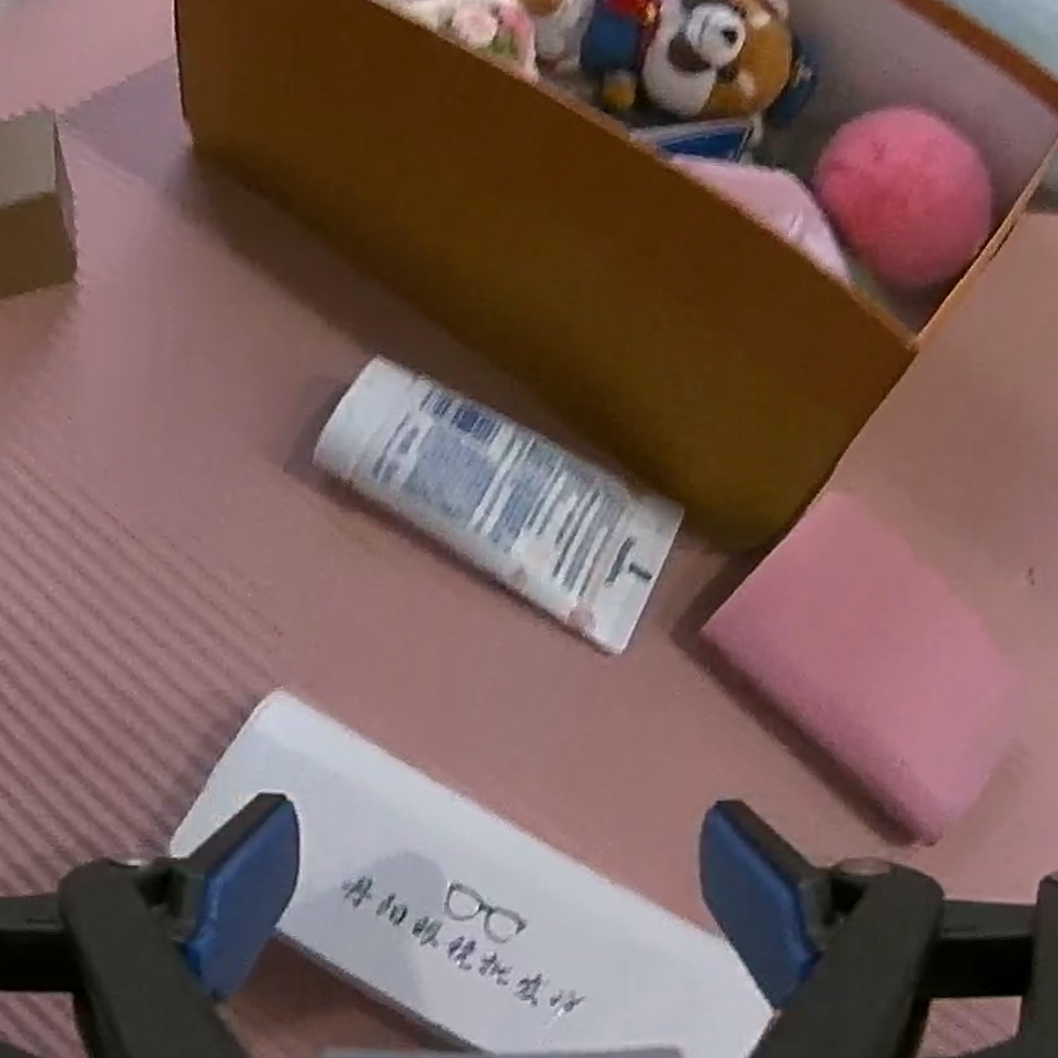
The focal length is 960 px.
Input: If the arm must stay on the far side of the white tube from the pink pouch, which side of the white tube should it be on, left or right?
Output: left
Input: To tow the pink ball toward the nearer side edge of the picture, do you pull it left?
Output: no
Input: Sharing only one half of the picture, right or left, which half would mostly show the pink pouch?
Output: right
Input: Which of the white tube or the pink ball would a right-to-left scan of the image pass over first?
Output: the pink ball
